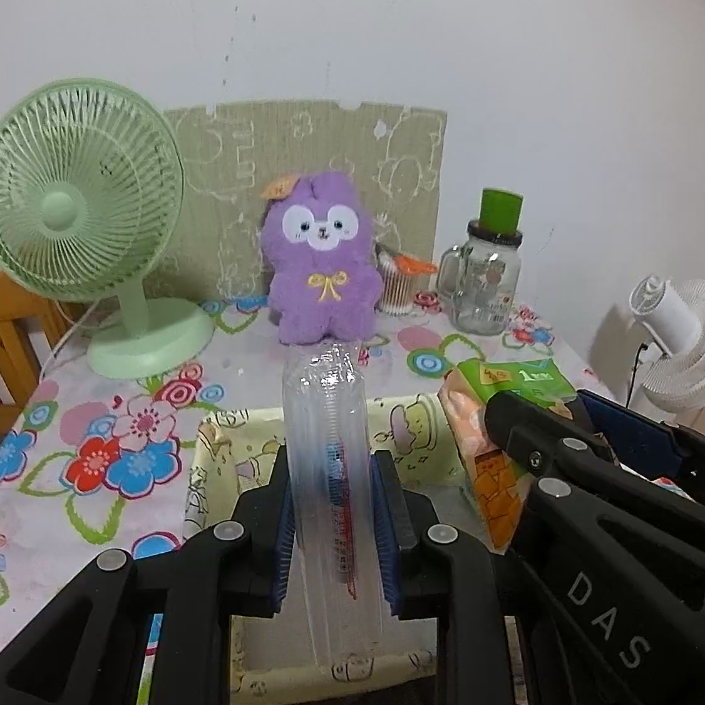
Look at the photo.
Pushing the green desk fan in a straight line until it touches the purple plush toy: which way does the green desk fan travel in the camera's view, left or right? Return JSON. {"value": "right"}
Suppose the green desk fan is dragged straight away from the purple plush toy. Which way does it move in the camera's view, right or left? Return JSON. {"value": "left"}
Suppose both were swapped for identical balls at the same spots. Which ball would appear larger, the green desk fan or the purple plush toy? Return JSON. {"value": "the green desk fan"}
